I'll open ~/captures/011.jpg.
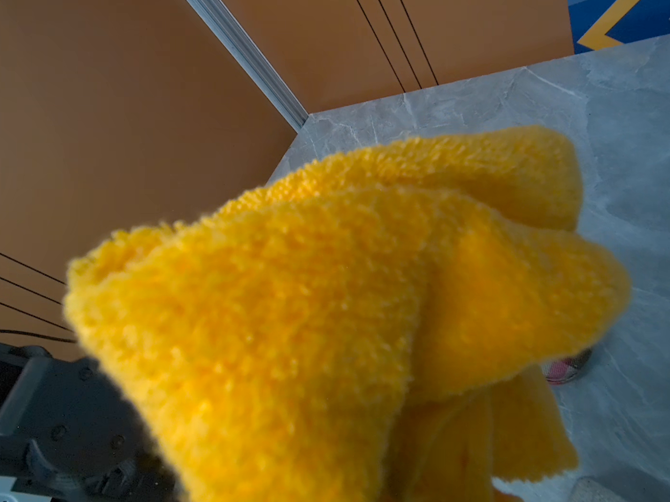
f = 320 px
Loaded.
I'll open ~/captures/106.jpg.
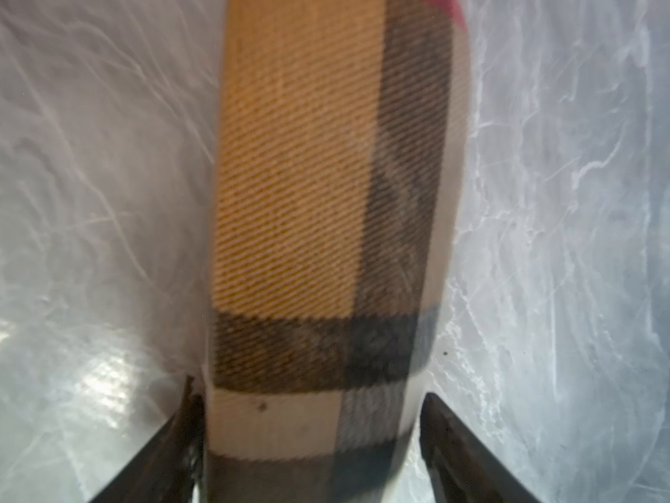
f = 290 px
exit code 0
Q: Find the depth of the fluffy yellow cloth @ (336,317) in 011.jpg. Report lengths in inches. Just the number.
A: 2.0
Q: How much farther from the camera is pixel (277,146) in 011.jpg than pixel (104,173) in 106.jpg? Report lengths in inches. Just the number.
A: 31.2
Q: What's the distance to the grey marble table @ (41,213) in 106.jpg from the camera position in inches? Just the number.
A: 2.9
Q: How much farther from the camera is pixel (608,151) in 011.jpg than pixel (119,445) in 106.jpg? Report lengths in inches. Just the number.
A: 10.3
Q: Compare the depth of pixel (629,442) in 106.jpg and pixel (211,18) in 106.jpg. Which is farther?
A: pixel (629,442) in 106.jpg
